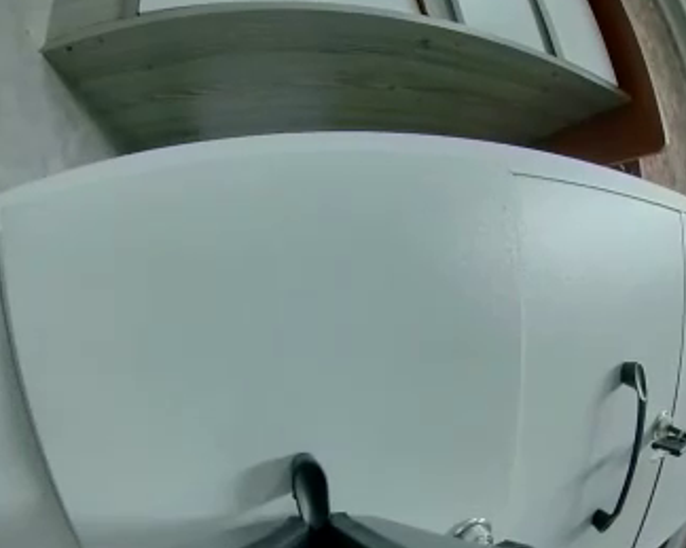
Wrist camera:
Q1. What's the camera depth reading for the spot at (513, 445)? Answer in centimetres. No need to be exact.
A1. The spot at (513, 445) sits 12 cm from the camera.

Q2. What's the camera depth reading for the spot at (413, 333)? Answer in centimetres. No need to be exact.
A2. The spot at (413, 333) sits 12 cm from the camera.

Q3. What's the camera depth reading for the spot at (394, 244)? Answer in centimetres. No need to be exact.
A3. The spot at (394, 244) sits 12 cm from the camera.

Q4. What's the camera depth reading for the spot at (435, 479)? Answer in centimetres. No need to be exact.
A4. The spot at (435, 479) sits 12 cm from the camera.

